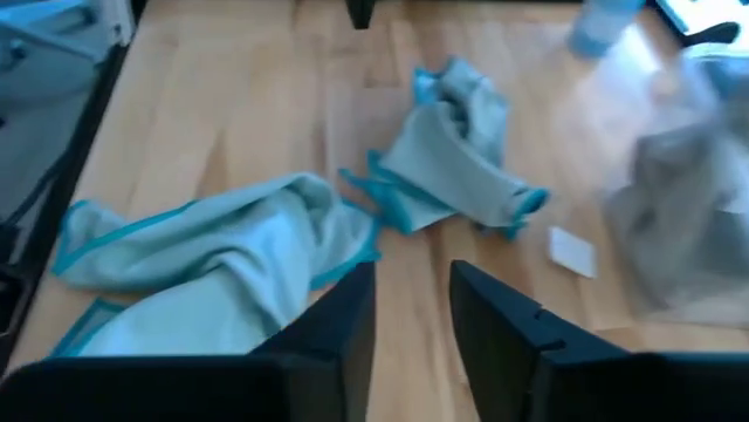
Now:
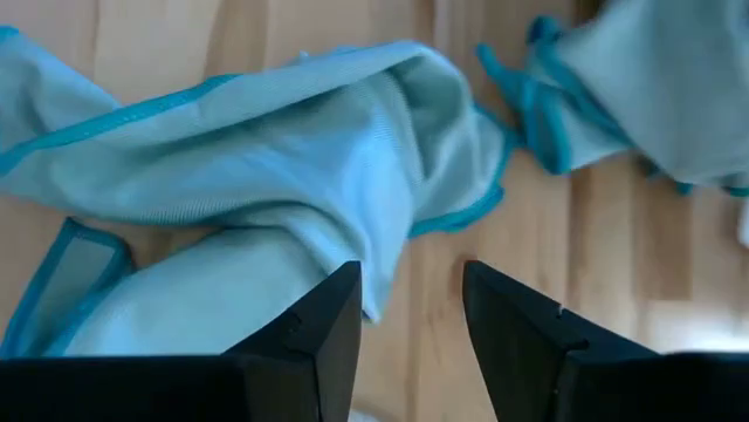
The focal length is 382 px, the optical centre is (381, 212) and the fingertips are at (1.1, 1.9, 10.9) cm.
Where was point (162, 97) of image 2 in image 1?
[160, 214]
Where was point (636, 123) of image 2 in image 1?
[442, 193]
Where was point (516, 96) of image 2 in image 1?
[372, 194]
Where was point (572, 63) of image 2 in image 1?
[388, 167]
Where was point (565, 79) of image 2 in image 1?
[392, 177]
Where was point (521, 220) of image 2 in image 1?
[396, 271]
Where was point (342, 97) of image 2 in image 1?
[262, 204]
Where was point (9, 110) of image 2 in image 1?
[78, 236]
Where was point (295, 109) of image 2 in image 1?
[236, 214]
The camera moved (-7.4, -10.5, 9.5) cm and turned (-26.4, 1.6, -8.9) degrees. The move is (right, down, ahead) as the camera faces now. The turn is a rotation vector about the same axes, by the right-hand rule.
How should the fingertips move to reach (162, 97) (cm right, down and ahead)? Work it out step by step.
Match in image 1: (160, 214)
Lens distortion: small
With the camera's turn undone = (160, 214) rotated by (26.4, -1.6, 8.9) degrees = (131, -20)
Shift in y = -20 − 97 = -117 px
Pixels from centre = -20 − 212 = -232 px
Depth = (focal length × move down − pixels from centre × move ahead) / shift = (382 × (-10.5) − (-232) × 9.5) / (-117) = (-4011 − (-2204)) / (-117) = -1807 / (-117) = 15.4 cm
Right of the camera = (x − centre x) × depth / focal length = (162 − 381) × 15.4 / 382 = -8.8 cm
Down from the camera = (y − centre y) × depth / focal length = (97 − 212) × 15.4 / 382 = -4.6 cm
From the fingertips = (right, down, depth) − fingertips = (-8.8, -4.6, 15.4) − (1.1, 1.9, 10.9) = (-9.9, -6.5, 4.5) cm
Between the fingers? no
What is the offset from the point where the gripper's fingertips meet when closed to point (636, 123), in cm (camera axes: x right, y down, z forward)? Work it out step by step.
Match in image 1: (442, 193)
Lens distortion: small
With the camera's turn undone = (442, 193) rotated by (26.4, -1.6, 8.9) degrees = (456, 11)
Shift in x = 456 − 636 = -180 px
Pixels from centre = 456 − 381 = 75 px
Depth = (focal length × move right − pixels from centre × move ahead) / shift = (382 × (-7.4) − 75 × 9.5) / (-180) = (-2826.8 − 712.5) / (-180) = -3539.3 / (-180) = 19.7 cm
Right of the camera = (x − centre x) × depth / focal length = (636 − 381) × 19.7 / 382 = 13.2 cm
Down from the camera = (y − centre y) × depth / focal length = (123 − 212) × 19.7 / 382 = -4.6 cm
From the fingertips = (right, down, depth) − fingertips = (13.2, -4.6, 19.7) − (1.1, 1.9, 10.9) = (12.1, -6.5, 8.8) cm
Between the fingers? no
